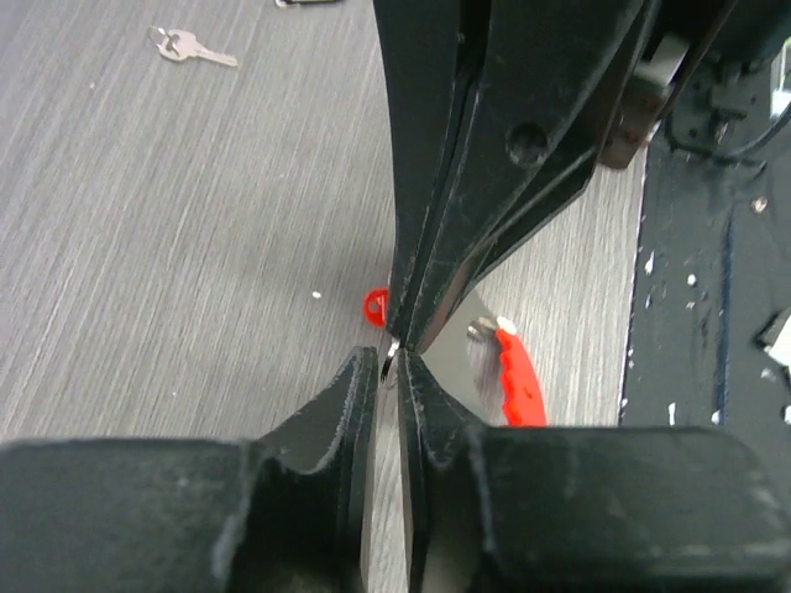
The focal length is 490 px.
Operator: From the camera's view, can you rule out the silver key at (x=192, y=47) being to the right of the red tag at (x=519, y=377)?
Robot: Yes
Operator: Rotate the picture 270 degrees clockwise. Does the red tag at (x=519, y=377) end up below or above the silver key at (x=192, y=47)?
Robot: Above
